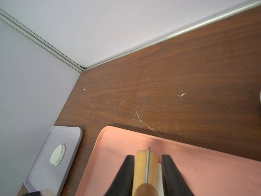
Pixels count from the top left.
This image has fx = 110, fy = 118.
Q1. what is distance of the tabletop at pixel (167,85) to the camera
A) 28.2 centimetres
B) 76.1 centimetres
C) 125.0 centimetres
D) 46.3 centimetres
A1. A

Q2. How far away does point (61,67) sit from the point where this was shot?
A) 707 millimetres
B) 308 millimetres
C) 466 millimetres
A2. A

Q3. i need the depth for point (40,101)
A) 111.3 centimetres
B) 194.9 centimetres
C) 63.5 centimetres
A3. C

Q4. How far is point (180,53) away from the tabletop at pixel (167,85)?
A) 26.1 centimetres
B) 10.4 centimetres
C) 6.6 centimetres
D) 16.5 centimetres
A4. B

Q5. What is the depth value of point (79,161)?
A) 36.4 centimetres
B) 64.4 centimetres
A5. A

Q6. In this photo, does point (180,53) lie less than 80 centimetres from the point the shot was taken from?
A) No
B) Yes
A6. B

